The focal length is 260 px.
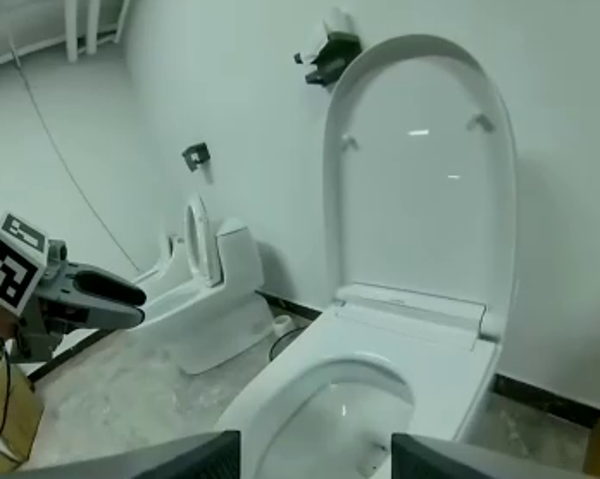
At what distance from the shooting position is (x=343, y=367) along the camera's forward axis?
490 millimetres

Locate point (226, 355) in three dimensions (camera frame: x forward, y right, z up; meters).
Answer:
(1.258, -0.397, -0.603)

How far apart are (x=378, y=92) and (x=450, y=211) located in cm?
27.4

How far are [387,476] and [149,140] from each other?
2.913 meters

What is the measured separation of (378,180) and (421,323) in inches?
12.04

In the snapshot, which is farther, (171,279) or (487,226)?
(171,279)

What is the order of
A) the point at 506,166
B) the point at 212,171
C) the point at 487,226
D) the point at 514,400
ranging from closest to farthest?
the point at 506,166
the point at 487,226
the point at 514,400
the point at 212,171

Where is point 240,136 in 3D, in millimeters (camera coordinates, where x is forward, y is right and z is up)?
(1279, -286, 508)

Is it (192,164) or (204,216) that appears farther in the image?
(192,164)

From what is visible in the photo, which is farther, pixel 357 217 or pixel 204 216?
pixel 204 216

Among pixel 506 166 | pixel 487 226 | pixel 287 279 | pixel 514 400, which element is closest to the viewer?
pixel 506 166

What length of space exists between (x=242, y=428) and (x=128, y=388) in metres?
1.408

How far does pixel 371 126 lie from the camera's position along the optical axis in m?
0.532

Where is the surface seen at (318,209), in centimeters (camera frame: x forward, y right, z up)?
(106.6, 7.2, 12.2)

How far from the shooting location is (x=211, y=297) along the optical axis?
117.7cm

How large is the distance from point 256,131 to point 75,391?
208.3cm

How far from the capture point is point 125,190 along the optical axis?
224.5 centimetres

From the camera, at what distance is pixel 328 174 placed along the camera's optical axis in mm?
596

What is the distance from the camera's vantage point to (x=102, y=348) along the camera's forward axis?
6.064 ft

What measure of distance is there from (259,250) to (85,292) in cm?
132.5

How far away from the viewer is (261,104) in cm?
107.4

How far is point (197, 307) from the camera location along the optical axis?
3.753 feet

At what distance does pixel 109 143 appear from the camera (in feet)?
7.036
